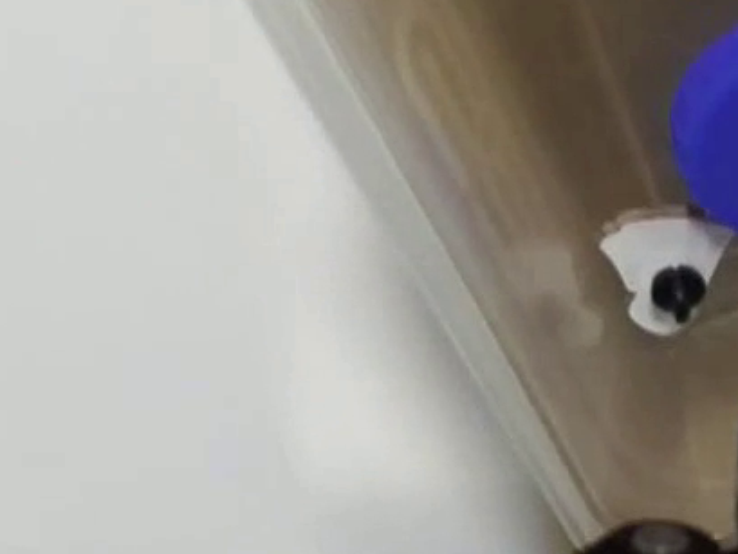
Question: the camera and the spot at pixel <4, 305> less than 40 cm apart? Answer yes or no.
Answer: Yes

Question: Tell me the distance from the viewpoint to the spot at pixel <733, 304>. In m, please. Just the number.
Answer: 0.242

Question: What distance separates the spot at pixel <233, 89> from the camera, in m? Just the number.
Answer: 0.269

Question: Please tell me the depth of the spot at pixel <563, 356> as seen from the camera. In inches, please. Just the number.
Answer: 8.4

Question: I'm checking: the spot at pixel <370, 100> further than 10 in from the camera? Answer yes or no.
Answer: No

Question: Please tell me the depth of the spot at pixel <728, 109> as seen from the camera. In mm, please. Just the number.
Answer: 200

